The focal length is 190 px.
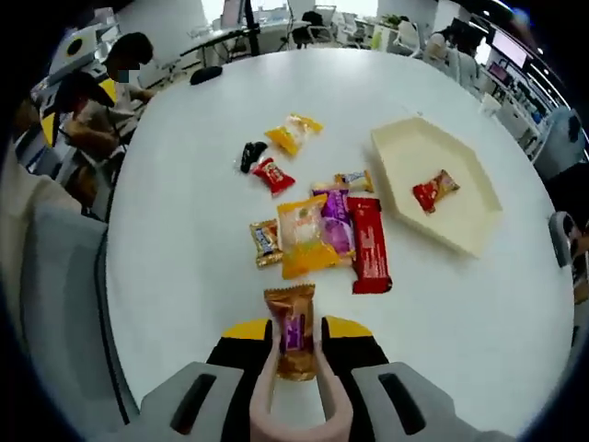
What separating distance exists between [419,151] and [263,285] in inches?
10.60

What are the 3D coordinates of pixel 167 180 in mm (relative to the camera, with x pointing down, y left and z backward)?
(-68, 184, -227)

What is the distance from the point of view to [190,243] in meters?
0.19

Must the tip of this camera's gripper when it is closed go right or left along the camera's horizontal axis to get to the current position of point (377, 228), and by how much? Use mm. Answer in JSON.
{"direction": "right", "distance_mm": 64}

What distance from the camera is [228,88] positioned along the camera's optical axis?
0.33 meters

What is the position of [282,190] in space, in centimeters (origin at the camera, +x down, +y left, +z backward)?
(-4.0, 1.7, -20.4)

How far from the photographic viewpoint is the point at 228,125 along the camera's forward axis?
0.27 m

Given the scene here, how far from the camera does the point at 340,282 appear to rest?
0.548 ft

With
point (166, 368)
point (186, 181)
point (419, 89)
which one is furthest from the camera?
point (419, 89)

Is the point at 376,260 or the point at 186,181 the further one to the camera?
the point at 186,181

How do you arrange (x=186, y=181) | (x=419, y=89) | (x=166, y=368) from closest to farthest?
(x=166, y=368) → (x=186, y=181) → (x=419, y=89)

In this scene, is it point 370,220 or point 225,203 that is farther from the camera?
point 225,203

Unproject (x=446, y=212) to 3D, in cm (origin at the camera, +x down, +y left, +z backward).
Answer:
(-1.9, -17.9, -18.4)

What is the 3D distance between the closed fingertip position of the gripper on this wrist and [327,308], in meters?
0.04

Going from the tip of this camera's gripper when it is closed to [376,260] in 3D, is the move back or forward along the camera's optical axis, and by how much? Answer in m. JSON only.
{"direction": "forward", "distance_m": 0.034}

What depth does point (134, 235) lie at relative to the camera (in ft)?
0.64

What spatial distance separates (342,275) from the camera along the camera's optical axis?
169 mm

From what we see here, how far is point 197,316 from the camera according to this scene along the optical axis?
0.16 metres

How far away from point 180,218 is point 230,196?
0.07 metres

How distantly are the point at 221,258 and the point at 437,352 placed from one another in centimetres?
24.2

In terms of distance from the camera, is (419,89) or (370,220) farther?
(419,89)

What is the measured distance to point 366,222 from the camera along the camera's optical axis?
176mm

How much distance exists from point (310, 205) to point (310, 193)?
1.40 inches

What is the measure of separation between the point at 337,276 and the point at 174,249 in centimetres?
17.4

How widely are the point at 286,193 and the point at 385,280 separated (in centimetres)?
13.1

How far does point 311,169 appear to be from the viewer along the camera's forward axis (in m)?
0.22

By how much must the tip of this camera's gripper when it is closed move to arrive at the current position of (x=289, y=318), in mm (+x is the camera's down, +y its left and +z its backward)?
(11, 17, -5)
